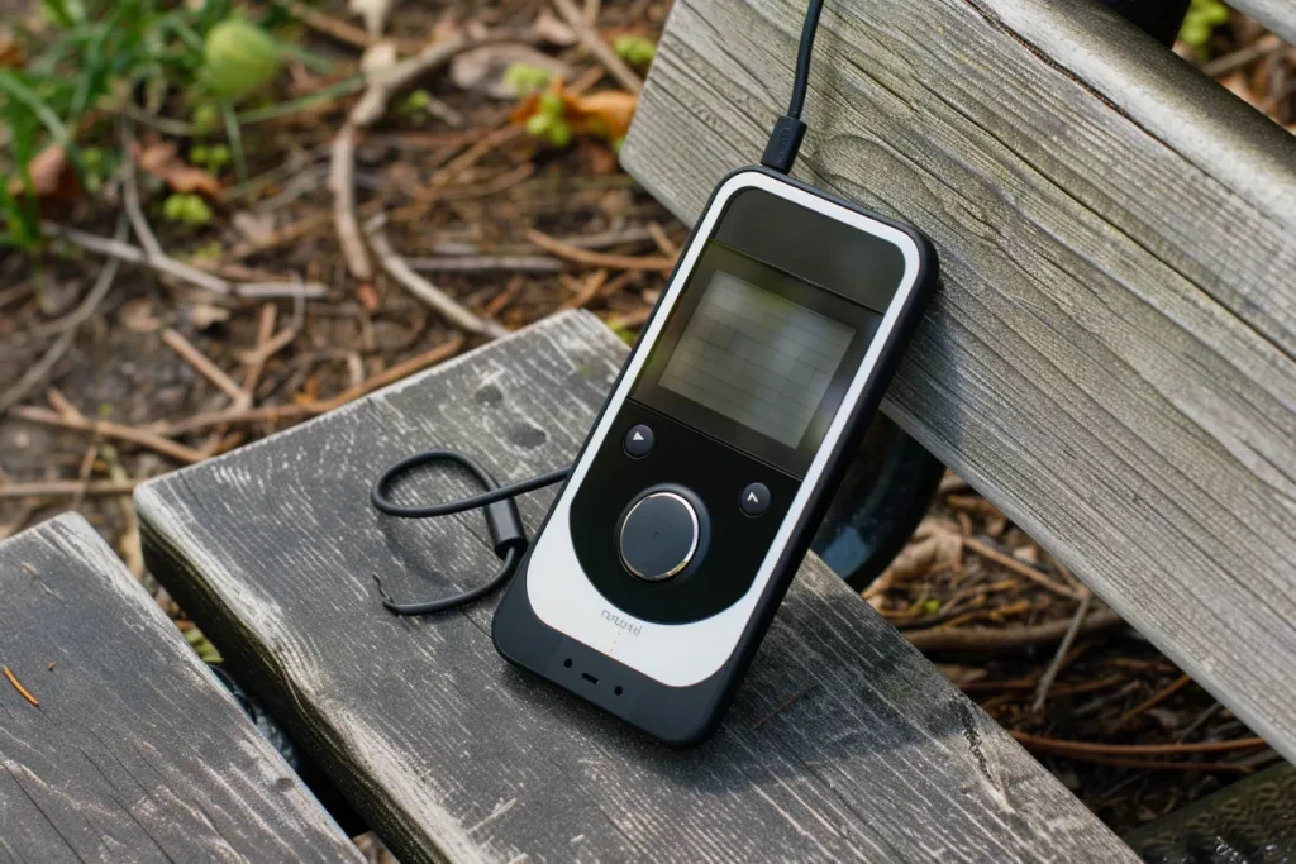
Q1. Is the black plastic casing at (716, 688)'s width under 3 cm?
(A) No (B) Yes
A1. (A) No

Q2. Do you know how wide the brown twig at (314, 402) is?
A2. 0.5 cm

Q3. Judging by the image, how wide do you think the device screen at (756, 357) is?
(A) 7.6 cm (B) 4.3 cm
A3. (B) 4.3 cm

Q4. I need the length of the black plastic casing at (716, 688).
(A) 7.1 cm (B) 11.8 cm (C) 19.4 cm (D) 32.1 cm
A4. (B) 11.8 cm

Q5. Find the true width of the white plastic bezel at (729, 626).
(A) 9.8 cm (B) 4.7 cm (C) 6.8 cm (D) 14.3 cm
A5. (B) 4.7 cm

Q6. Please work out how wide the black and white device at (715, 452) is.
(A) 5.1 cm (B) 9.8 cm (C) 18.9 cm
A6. (A) 5.1 cm

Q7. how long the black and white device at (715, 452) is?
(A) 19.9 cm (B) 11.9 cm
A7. (B) 11.9 cm

